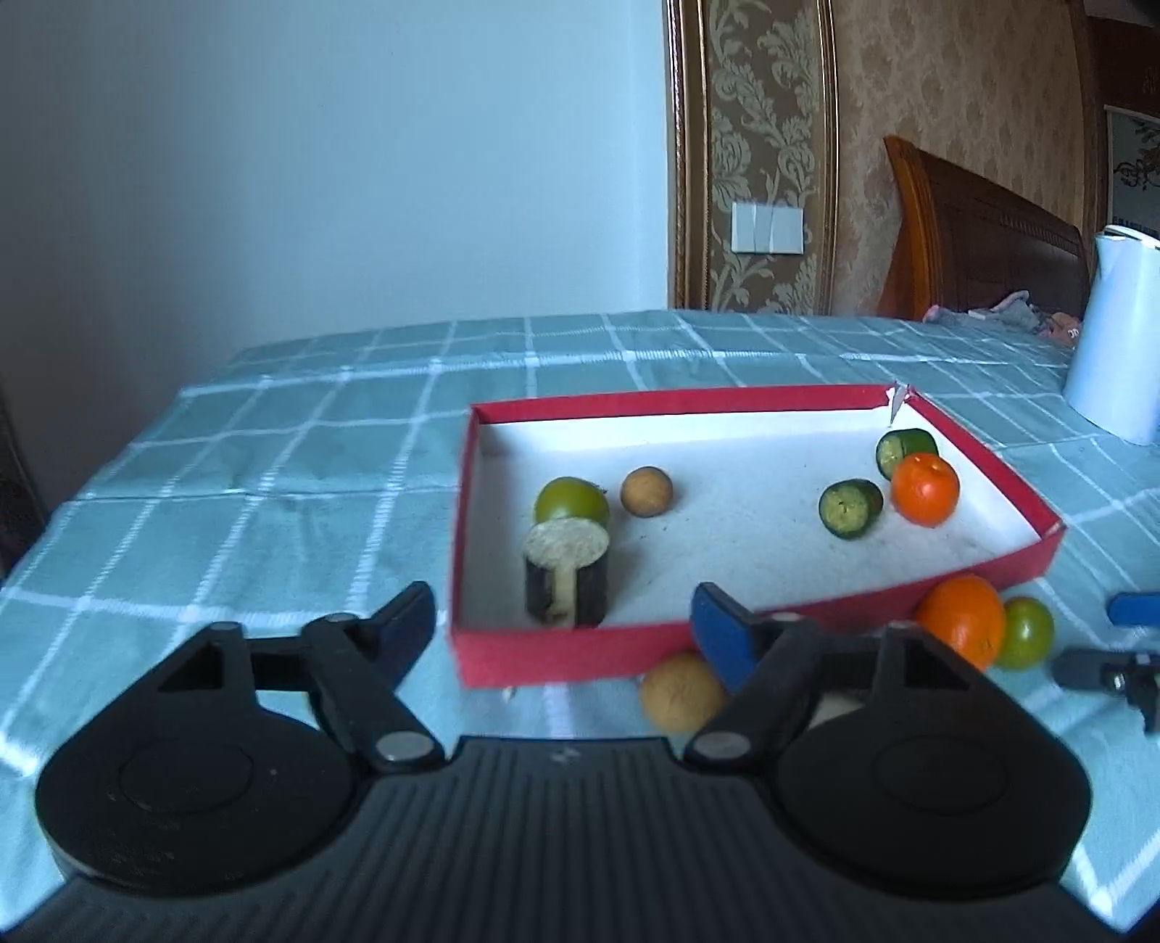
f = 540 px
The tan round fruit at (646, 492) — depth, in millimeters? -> I'd estimate 263 mm.
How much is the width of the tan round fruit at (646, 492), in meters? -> Something like 0.027 m.
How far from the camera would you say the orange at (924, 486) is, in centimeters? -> 24.7 cm from the camera.
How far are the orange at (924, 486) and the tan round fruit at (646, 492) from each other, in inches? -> Just about 6.2 in.
